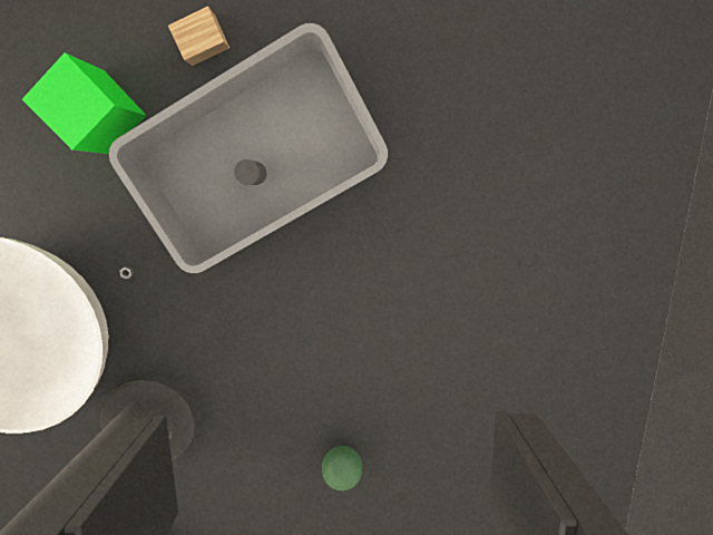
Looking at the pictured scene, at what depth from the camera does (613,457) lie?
1.391 ft

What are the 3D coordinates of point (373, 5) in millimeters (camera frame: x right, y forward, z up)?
(14, 338, 217)

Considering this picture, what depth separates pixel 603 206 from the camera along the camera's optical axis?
1.220 ft

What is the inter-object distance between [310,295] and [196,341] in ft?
0.393

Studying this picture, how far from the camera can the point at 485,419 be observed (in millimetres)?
414

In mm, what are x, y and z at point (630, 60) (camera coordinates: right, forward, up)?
(232, 347, 175)

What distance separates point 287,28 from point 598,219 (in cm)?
32.1

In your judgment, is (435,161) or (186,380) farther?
(186,380)

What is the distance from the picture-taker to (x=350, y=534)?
1.447ft

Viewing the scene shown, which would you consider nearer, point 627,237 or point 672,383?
point 627,237

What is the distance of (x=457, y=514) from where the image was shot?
0.437m

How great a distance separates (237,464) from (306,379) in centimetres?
12.0

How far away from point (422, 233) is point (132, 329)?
0.292 meters

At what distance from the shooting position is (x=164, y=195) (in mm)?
362

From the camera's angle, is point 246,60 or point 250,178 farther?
point 250,178

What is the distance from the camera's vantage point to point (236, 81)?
31.8cm

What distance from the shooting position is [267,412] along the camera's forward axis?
0.411 meters
